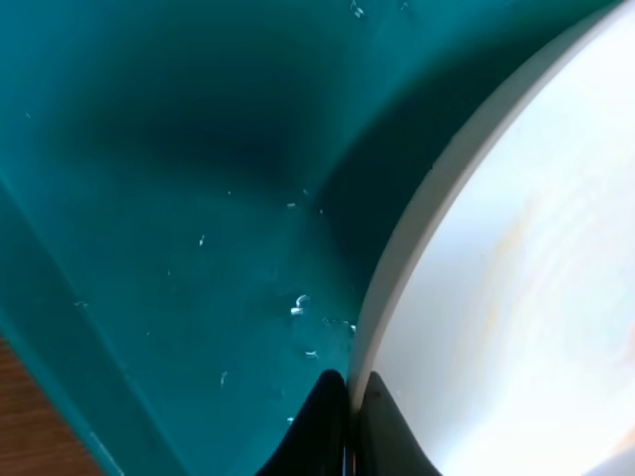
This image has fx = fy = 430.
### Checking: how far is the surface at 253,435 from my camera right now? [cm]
17.0 centimeters

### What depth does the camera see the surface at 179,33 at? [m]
0.115 meters

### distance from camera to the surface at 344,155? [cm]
12.9 centimeters

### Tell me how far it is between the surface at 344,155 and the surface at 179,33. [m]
0.055 meters

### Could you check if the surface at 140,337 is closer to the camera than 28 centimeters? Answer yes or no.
Yes

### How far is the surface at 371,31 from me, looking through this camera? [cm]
11.6 centimeters

